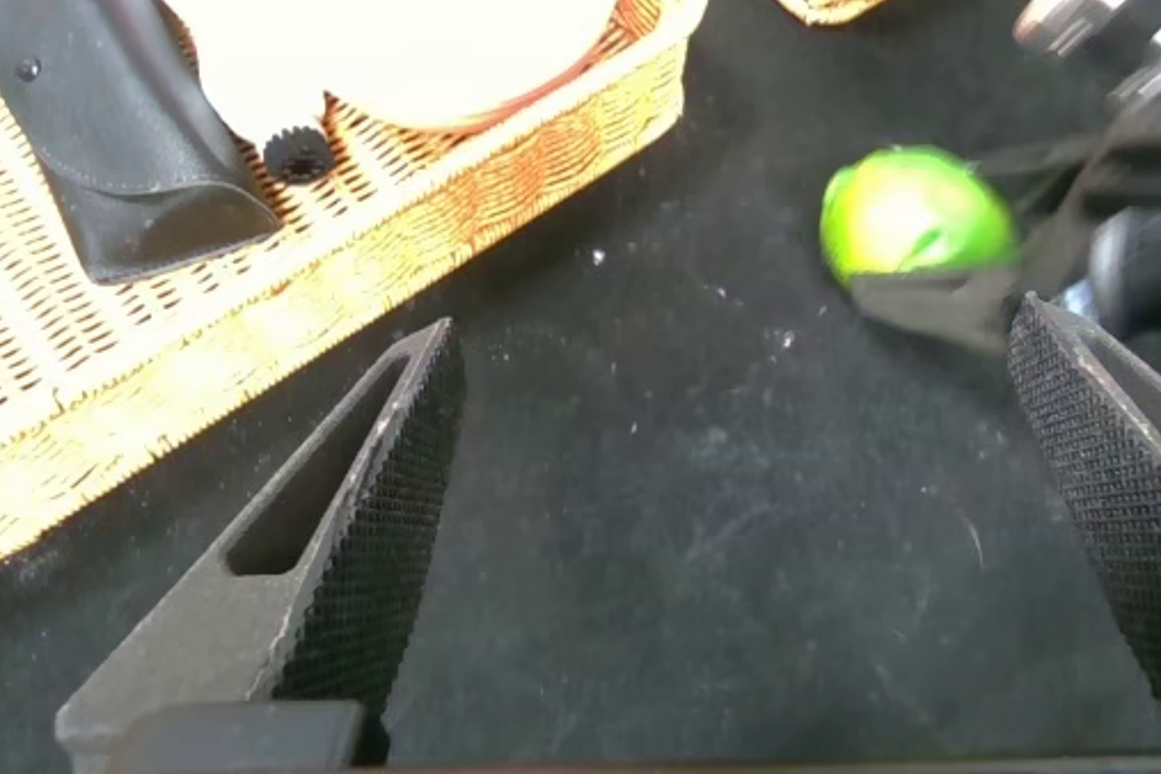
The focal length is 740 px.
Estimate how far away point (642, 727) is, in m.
0.27
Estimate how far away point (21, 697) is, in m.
0.25
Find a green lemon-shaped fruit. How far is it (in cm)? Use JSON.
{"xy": [917, 216], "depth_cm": 27.9}
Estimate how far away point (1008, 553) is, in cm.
30.6
